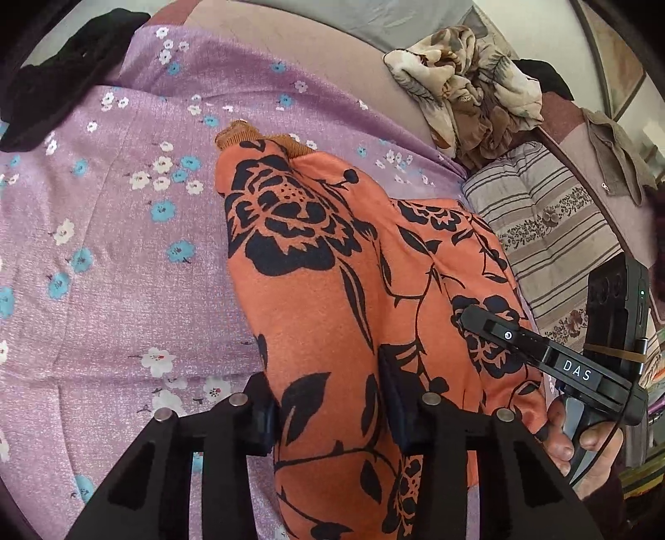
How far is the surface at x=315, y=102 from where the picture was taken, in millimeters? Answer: about 336 mm
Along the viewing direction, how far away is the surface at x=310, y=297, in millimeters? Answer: about 88 mm
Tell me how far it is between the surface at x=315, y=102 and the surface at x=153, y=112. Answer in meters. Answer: about 0.251 m
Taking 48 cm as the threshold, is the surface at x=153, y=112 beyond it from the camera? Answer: nope
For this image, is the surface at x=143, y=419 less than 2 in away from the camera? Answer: nope
